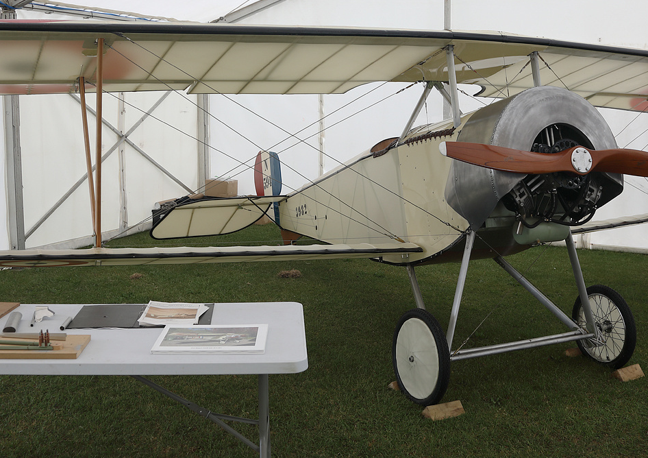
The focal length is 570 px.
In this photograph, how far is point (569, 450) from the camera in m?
2.89

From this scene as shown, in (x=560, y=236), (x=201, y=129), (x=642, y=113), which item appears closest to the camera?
(x=560, y=236)

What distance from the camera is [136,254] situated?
10.4 ft

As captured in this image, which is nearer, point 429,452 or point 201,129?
point 429,452

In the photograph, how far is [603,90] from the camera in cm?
518

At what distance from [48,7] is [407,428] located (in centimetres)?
682

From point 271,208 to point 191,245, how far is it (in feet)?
6.56

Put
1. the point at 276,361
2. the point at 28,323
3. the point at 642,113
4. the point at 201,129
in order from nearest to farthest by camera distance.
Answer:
the point at 276,361 → the point at 28,323 → the point at 642,113 → the point at 201,129

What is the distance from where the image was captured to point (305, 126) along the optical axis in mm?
10306

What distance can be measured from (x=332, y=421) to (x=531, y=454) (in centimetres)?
104

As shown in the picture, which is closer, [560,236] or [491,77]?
[560,236]

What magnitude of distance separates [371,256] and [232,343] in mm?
1796

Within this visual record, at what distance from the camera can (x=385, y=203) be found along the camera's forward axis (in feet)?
14.3

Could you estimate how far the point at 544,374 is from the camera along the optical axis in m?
3.83

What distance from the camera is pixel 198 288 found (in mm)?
6015

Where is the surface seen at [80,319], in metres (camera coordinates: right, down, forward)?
(-1.08, 0.40, 2.65)

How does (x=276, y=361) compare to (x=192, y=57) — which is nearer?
(x=276, y=361)

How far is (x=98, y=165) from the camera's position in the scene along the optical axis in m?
3.49

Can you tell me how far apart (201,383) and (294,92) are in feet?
7.30

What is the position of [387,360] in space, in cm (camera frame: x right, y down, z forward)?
(45, 93, 410)

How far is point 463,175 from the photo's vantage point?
10.7 feet

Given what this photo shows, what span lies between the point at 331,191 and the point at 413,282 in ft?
5.03

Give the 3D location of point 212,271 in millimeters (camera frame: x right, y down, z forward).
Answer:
(-1302, 495, 6869)
